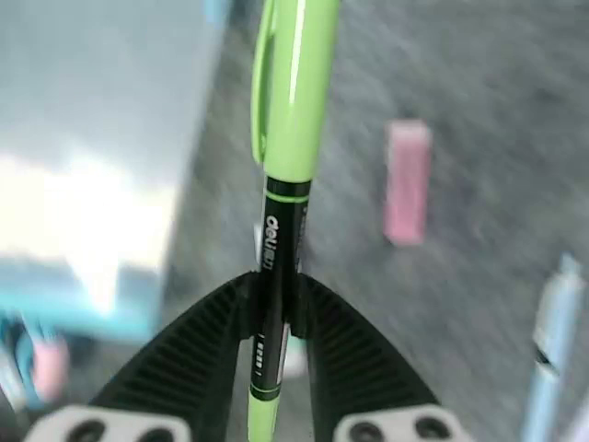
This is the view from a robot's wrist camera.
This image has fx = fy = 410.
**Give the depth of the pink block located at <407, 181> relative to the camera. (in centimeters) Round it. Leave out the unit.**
21

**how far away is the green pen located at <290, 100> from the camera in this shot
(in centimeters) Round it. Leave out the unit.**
10

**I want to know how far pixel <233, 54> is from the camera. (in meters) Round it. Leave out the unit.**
0.19

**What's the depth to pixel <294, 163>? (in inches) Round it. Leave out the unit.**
4

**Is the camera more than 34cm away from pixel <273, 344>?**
no

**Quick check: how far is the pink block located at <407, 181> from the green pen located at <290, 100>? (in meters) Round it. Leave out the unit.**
0.13

